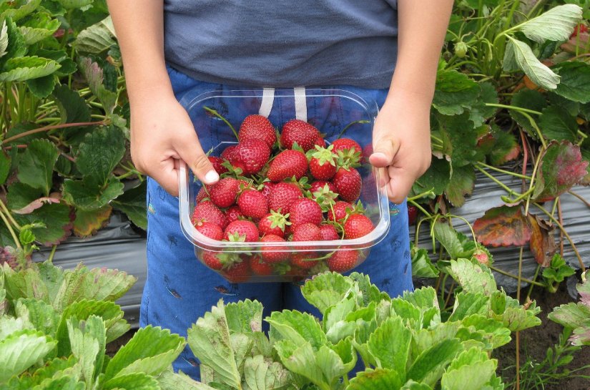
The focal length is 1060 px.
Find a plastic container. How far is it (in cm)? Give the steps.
Position in the image: (284, 109)
Endpoints: (260, 91), (306, 277)
Apparent size = √((306 - 260)² + (277 - 91)²) = 192 px
Actual size ≈ 17.7 cm
Distance = focal length · actual size / apparent size = 1060 · 17.7 / 192 = 97.7 cm
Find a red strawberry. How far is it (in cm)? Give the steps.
Position in the image: (287, 166)
Endpoints: (267, 174), (307, 159)
Apparent size = √((307 - 267)² + (174 - 159)²) = 43 px
Actual size ≈ 3.8 cm
Distance = focal length · actual size / apparent size = 1060 · 3.8 / 43 = 93.7 cm
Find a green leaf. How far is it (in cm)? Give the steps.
Position in the image: (214, 345)
Endpoints: (204, 314), (229, 385)
Apparent size = √((229 - 204)² + (385 - 314)²) = 75 px
Actual size ≈ 5.2 cm
Distance = focal length · actual size / apparent size = 1060 · 5.2 / 75 = 73.5 cm
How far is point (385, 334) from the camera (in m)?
0.691
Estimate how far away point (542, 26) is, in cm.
133.6
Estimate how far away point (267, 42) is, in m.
0.933
